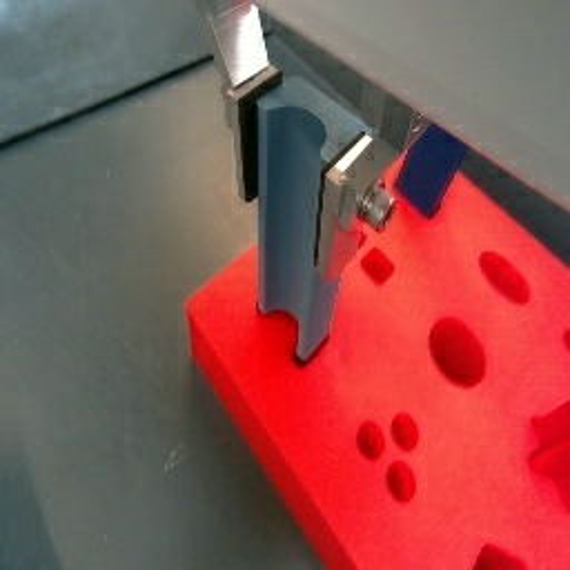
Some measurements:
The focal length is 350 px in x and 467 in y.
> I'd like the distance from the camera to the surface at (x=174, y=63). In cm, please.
37.8 cm or so.
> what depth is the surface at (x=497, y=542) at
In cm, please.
The surface at (x=497, y=542) sits about 16.7 cm away.
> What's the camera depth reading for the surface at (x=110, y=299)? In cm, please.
It's roughly 25.4 cm from the lens.
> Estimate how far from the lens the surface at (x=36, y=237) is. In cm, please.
Roughly 26.9 cm.
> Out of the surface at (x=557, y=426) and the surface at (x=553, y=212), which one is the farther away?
the surface at (x=553, y=212)
